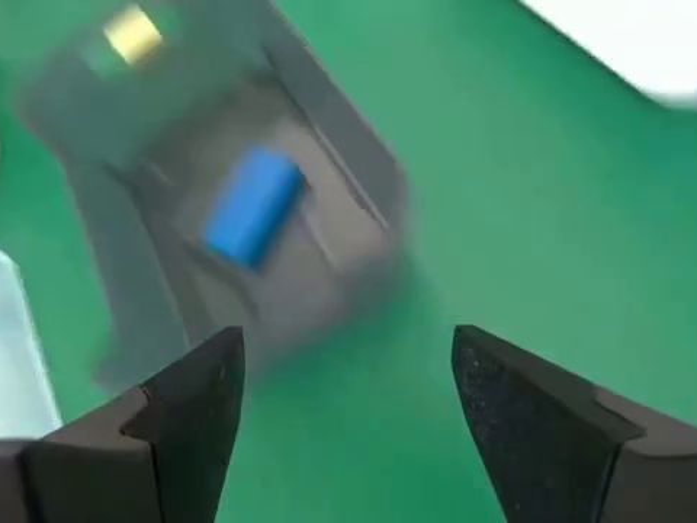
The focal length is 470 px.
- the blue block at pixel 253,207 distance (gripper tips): 0.15 metres
